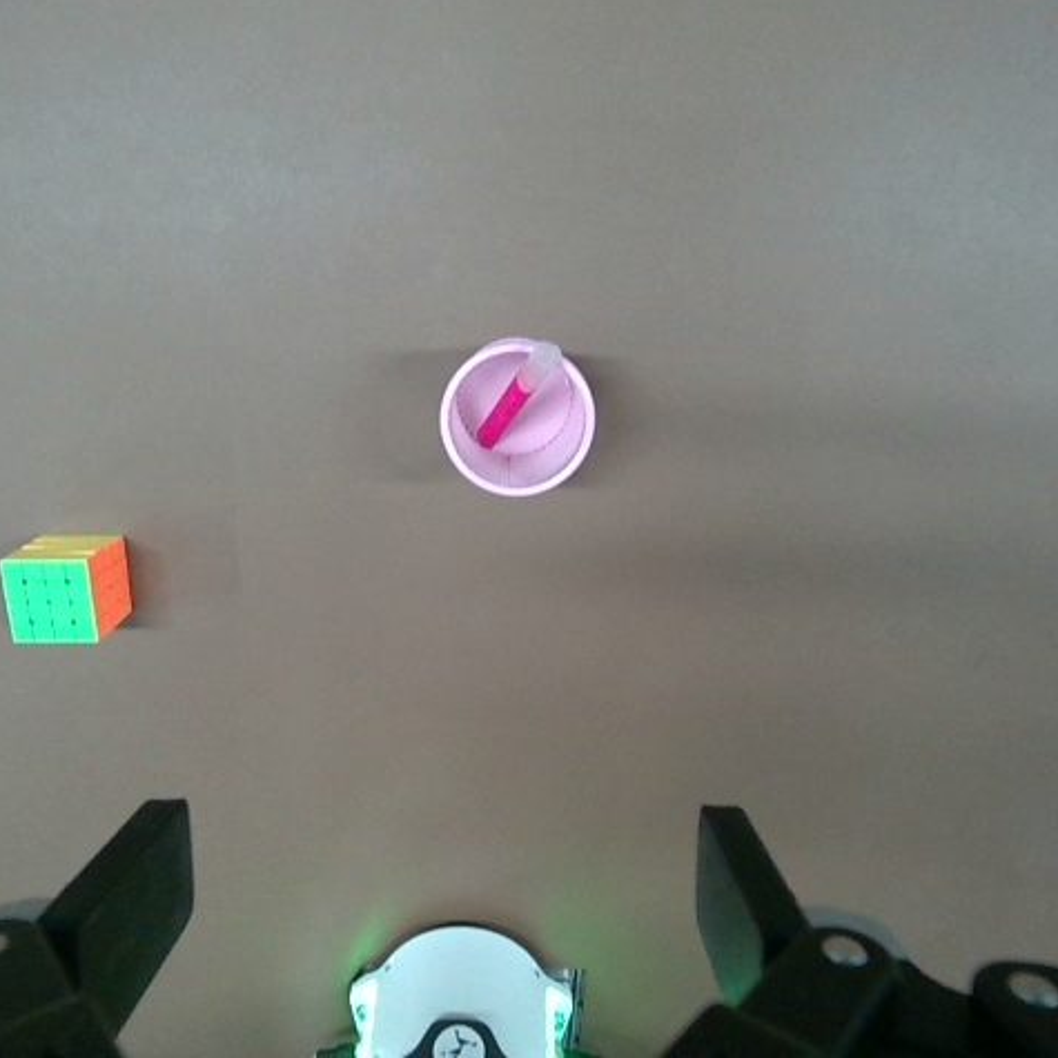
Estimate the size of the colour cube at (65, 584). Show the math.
Real span ≈ 7.6 cm
Endpoints: (65, 535), (65, 642)
Apparent span = 642 - 535 = 107 px
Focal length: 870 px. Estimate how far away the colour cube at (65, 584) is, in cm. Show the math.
Distance = focal length · real span / apparent span = 870 · 7.6 / 107 = 61.8 cm
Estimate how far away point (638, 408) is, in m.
0.598
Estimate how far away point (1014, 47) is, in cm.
53.4
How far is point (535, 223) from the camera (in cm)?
56.4
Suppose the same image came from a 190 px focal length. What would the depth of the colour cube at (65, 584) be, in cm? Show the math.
Distance = focal length · real span / apparent span = 190 · 7.6 / 107 = 13.5 cm
